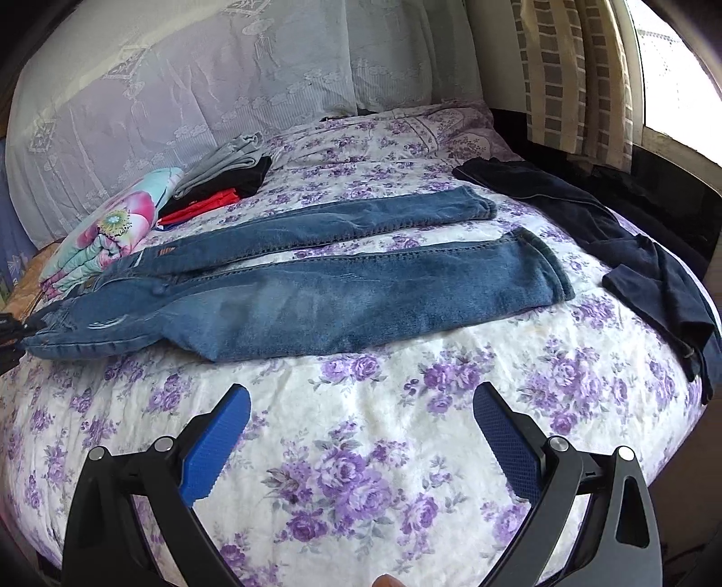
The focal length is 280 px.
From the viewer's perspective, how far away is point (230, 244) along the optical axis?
326 mm

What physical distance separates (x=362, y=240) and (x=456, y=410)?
0.24m

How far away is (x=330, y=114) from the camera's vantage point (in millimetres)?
678

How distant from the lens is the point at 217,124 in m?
0.63

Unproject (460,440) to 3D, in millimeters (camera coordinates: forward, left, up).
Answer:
(143, -57, -77)

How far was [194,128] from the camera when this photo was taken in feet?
2.02

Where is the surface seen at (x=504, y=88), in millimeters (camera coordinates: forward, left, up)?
(606, -464, 720)

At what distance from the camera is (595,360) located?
155mm

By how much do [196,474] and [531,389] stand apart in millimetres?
188

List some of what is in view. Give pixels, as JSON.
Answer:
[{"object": "dark garment", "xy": [632, 253]}]

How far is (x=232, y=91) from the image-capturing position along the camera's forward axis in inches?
22.47

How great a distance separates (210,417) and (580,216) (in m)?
0.47

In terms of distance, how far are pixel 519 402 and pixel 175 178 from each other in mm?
947

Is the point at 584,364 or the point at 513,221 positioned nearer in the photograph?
the point at 584,364

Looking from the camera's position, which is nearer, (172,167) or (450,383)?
(450,383)

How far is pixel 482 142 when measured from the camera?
1.984 ft

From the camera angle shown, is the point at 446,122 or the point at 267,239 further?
the point at 446,122

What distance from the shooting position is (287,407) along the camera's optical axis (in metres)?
0.17
